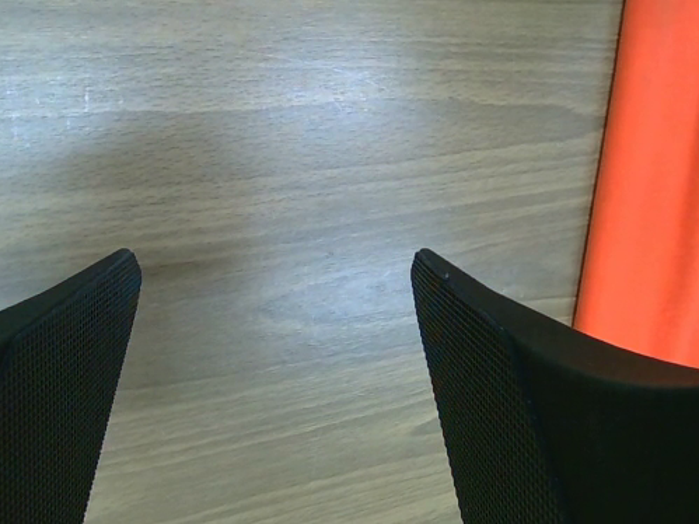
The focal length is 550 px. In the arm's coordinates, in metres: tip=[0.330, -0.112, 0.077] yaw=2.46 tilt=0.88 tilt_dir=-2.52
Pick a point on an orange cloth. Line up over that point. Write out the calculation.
Orange cloth: pixel (660, 279)
Where the gripper would land: (227, 229)
Offset right in the picture: about 0.224 m
Offset up in the picture: about -0.037 m
Picture right, in the arm's axes = (cos(yaw), sin(yaw)) = (cos(2.46), sin(2.46)) = (-0.777, 0.630)
Picture up, in the arm's axes = (-sin(yaw), cos(yaw)) = (-0.630, -0.777)
Move = offset right * picture right + offset up * picture up = 0.224 * (-0.777, 0.630) + (-0.037) * (-0.630, -0.777) = (-0.151, 0.170) m
New position = tip + move = (0.330, -0.112) + (-0.151, 0.170) = (0.179, 0.058) m
Length of the move = sqrt((-0.151)^2 + 0.170^2) = 0.227 m
Lined up to begin with (within 0.02 m)? 0.227 >= 0.02, so no
